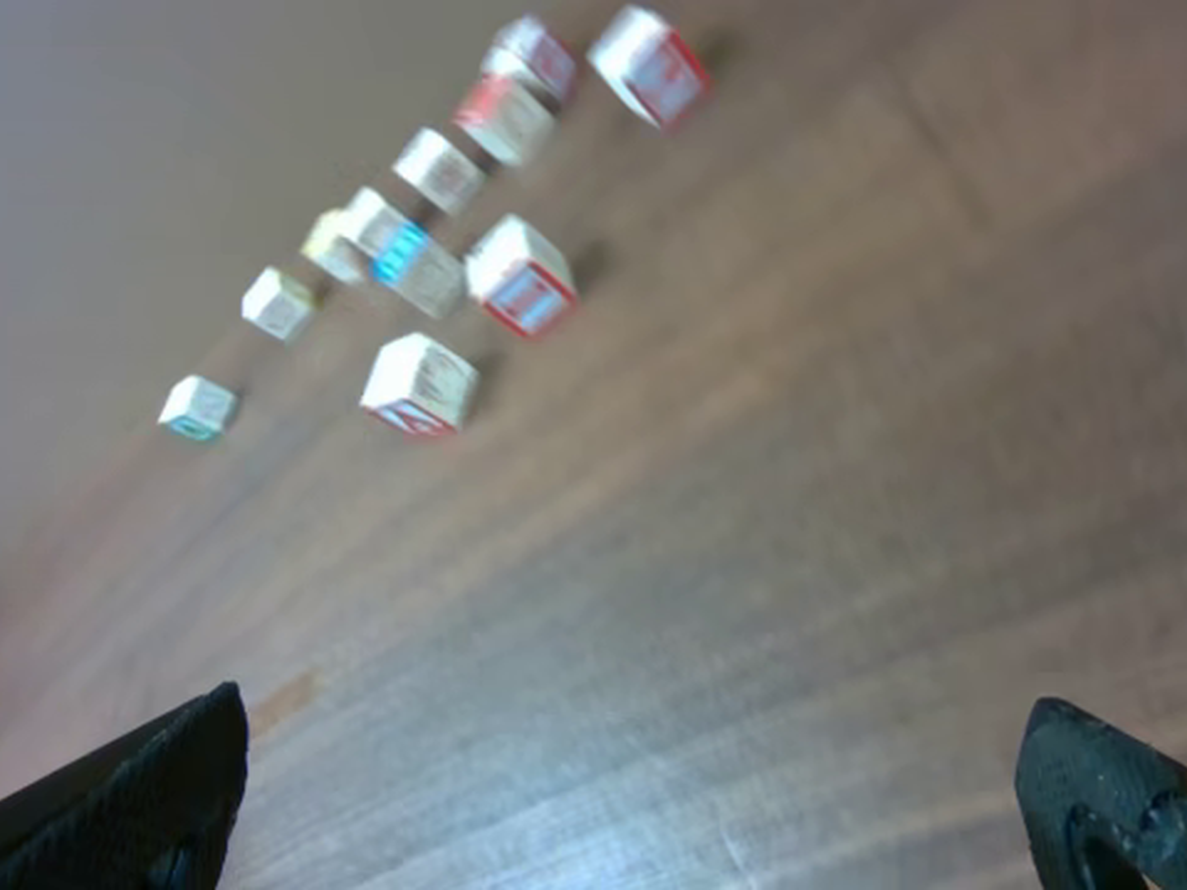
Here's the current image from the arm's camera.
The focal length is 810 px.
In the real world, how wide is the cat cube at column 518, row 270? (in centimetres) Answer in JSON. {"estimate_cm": 5}
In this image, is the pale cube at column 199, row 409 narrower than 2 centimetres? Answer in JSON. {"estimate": false}
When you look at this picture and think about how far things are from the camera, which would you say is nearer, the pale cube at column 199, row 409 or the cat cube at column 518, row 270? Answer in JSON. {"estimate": "cat cube"}
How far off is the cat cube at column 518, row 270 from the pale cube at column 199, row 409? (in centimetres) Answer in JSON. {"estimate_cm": 32}
